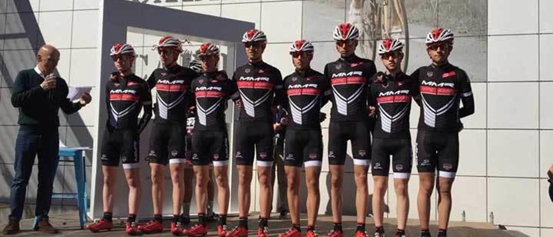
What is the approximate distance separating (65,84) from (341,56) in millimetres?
3114

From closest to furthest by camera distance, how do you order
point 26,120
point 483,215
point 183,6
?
point 26,120
point 483,215
point 183,6

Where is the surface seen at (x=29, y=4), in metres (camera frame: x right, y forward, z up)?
(-4.17, 10.60, 1.91)

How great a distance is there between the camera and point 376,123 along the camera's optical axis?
5.89 meters

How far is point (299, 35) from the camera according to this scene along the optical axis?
9.43 meters

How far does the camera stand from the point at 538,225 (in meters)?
8.30

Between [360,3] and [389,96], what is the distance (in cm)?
373

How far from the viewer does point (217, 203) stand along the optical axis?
340 inches

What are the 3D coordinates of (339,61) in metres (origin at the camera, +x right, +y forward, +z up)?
(0.60, 6.04, 0.55)

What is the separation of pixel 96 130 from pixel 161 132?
45.8 inches

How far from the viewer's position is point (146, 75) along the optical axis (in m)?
9.34

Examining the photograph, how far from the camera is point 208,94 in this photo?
634cm

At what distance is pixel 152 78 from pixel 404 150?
112 inches

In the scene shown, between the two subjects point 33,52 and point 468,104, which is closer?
point 468,104

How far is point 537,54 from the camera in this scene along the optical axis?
8469 millimetres

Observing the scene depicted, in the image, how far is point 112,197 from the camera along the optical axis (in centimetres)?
673

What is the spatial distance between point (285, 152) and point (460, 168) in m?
3.62

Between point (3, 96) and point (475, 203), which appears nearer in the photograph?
point (475, 203)

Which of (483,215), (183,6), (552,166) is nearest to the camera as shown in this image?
(552,166)

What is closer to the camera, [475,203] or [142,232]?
[142,232]

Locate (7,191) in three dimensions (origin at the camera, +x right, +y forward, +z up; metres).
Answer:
(-4.49, 10.48, -1.22)

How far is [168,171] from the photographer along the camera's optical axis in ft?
26.4

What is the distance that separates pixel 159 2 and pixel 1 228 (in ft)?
14.8
